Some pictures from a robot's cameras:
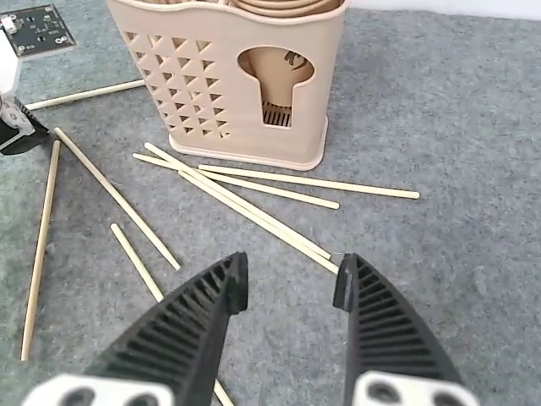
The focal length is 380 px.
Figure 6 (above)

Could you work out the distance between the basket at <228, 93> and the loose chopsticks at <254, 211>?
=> About 101 mm.
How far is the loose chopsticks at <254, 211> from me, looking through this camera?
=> The camera is 324 mm from the loose chopsticks at <254, 211>.
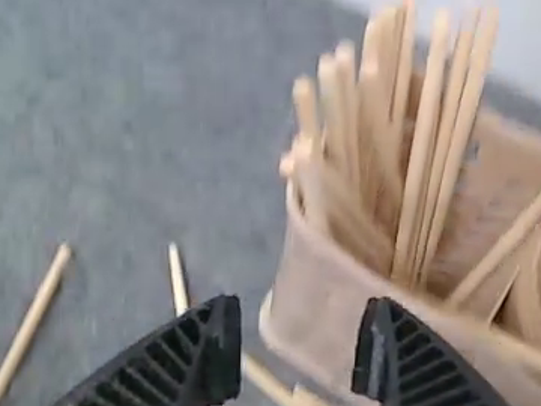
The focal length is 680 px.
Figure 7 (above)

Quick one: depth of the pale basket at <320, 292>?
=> Close to 238 mm.
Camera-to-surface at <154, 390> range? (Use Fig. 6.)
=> Depth: 72 mm.
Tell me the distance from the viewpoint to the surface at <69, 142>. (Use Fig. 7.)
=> I'd say 371 mm.
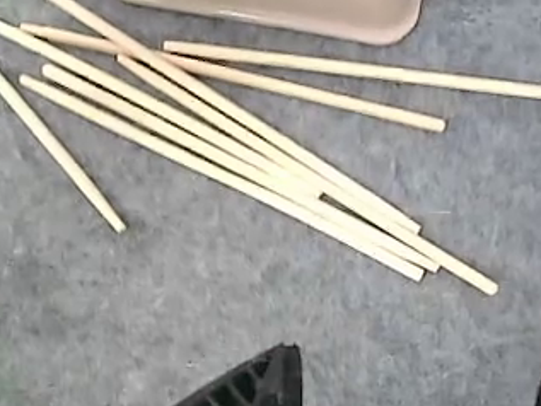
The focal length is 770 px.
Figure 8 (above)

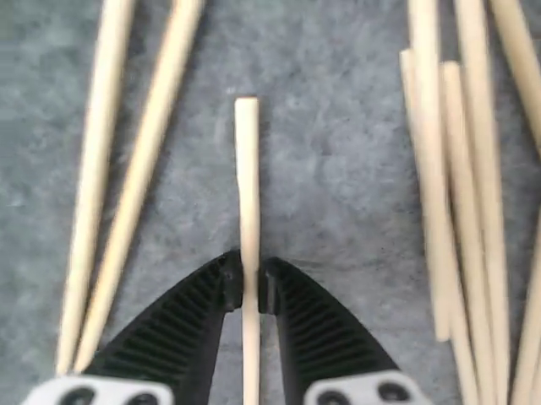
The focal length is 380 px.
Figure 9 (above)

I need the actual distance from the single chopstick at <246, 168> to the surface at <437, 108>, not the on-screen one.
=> ~52 mm
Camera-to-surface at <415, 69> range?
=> I'd say 95 mm.
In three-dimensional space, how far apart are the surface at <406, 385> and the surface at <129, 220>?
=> Roughly 83 mm in a straight line.
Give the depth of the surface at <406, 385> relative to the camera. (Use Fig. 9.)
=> Roughly 74 mm.
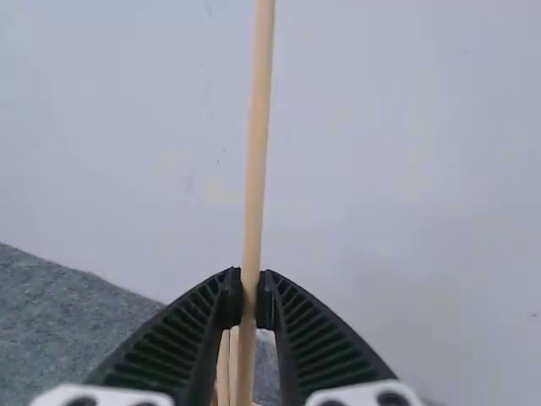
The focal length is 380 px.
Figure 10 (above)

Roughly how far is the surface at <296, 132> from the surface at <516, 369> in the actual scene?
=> That's roughly 268 mm.
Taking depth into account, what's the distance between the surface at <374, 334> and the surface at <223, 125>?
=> Somewhere around 226 mm.
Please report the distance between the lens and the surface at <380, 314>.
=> The camera is 329 mm from the surface at <380, 314>.
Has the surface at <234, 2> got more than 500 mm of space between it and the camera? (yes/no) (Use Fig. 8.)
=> no
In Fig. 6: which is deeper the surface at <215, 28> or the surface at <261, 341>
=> The surface at <261, 341> sits farther back.
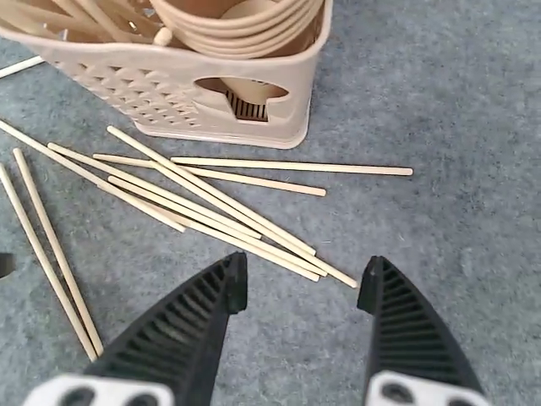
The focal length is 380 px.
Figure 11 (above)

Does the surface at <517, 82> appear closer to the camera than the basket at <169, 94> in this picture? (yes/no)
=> no
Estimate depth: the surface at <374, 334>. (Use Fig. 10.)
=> Roughly 344 mm.
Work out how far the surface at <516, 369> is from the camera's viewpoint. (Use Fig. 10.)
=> Roughly 317 mm from the viewpoint.
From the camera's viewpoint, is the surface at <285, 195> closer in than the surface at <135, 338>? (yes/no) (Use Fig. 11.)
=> no
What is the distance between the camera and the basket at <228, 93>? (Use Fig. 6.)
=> Roughly 271 mm from the viewpoint.
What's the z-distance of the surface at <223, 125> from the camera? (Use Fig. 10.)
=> I'd say 278 mm.
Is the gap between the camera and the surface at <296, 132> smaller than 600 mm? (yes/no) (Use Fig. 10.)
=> yes
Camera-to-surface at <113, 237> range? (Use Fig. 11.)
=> 309 mm or so.
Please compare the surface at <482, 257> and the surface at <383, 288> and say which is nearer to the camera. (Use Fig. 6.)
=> Looks like the surface at <383, 288>.
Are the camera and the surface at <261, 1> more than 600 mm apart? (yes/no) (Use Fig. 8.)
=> no
